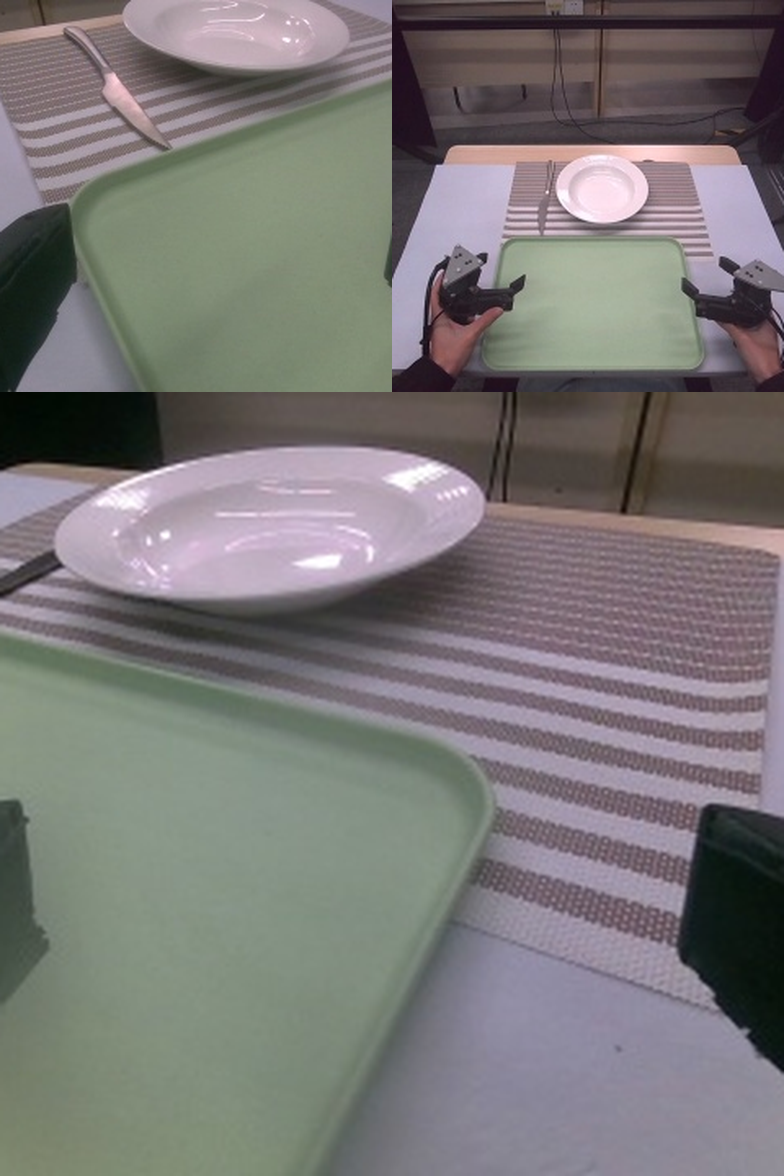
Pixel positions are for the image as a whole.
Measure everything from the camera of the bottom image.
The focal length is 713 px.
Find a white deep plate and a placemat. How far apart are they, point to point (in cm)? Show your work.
White deep plate: at (269, 524), depth ~ 40.4 cm
Placemat: at (609, 638), depth ~ 28.9 cm
Offset across the image ~ 16.7 cm
Depth offset = 40.4 - 28.9 = 11.5 cm
Distance = sqrt(offset across the image**2 + depth offset**2) = sqrt(16.7**2 + 11.5**2) = 20.3 cm
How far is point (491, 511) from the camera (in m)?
0.41
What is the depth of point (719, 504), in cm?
129.3
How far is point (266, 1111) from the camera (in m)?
0.15
